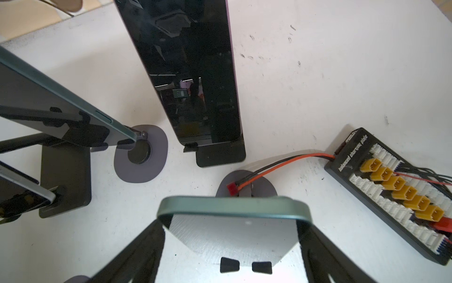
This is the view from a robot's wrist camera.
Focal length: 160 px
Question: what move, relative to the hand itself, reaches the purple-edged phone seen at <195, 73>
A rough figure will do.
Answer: left: 28 millimeters, up: 72 millimeters, forward: 75 millimeters

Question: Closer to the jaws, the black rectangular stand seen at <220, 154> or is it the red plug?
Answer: the red plug

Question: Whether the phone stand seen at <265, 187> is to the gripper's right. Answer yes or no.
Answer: yes

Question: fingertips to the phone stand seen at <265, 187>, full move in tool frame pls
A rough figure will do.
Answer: right: 47 millimeters, down: 63 millimeters, forward: 97 millimeters

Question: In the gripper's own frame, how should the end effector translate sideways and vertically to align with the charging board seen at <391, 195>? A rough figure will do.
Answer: right: 190 millimeters, down: 55 millimeters

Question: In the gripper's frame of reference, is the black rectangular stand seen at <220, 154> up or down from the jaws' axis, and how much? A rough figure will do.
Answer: down: 32 millimeters

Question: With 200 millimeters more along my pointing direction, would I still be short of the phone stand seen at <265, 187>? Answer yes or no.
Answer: no

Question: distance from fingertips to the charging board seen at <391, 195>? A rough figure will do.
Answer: 211 millimeters

